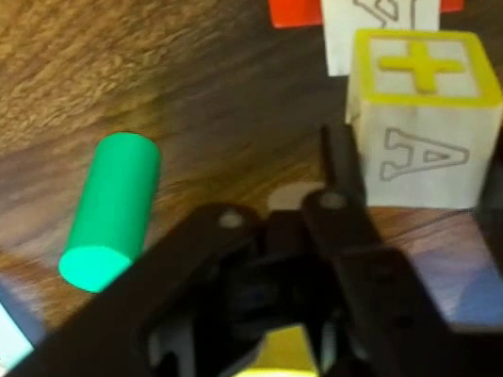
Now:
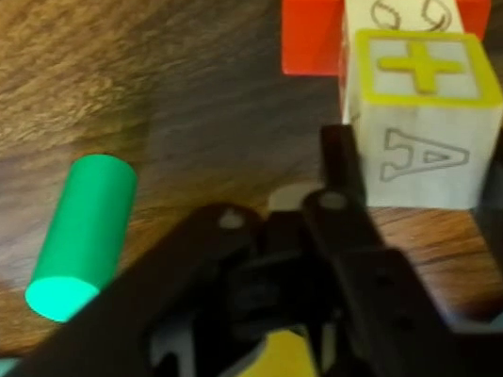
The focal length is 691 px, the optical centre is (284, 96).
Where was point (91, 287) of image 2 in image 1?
[126, 260]
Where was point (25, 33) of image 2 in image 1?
[34, 20]
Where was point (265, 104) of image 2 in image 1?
[271, 65]
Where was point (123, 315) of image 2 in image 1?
on the gripper
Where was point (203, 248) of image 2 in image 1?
on the gripper
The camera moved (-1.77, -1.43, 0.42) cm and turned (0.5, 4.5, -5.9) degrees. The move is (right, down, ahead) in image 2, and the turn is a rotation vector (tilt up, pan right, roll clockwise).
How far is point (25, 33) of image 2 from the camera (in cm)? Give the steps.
Same point in image 1: (34, 20)
Lens distortion: small
Corrected for the turn = (34, 20) rotated by (-0.5, -4.5, 5.9) degrees = (-20, -5)
Parallax in x = -20 - 25 = -45 px
Pixels from centre = -20 - 284 = -304 px
Depth = (focal length × move right - pixels from centre × move ahead) / parallax = (691 × (-1.77) - (-304) × 0.42) / (-45) = (-1223.07 - (-127.68)) / (-45) = -1095.39 / (-45) = 24.3 cm
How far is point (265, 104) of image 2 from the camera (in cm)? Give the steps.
Same point in image 1: (271, 65)
Lens distortion: small
Corrected for the turn = (271, 65) rotated by (-0.5, -4.5, 5.9) degrees = (220, 67)
Parallax in x = 220 - 265 = -45 px
Pixels from centre = 220 - 284 = -64 px
Depth = (focal length × move right - pixels from centre × move ahead) / parallax = (691 × (-1.77) - (-64) × 0.42) / (-45) = (-1223.07 - (-26.88)) / (-45) = -1196.19 / (-45) = 26.6 cm
